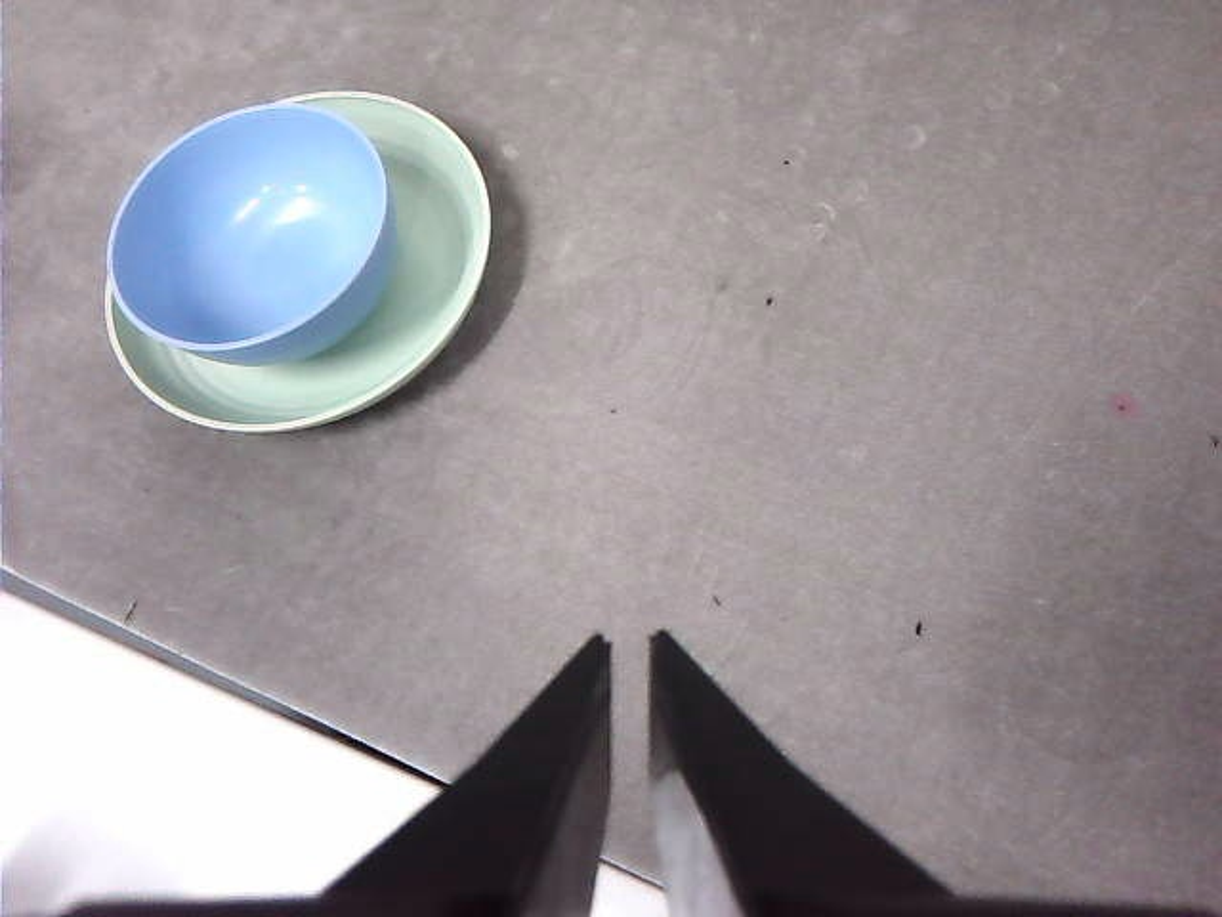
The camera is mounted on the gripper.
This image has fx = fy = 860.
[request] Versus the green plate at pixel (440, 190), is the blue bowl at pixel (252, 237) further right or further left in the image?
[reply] left
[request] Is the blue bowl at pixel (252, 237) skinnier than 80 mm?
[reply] no
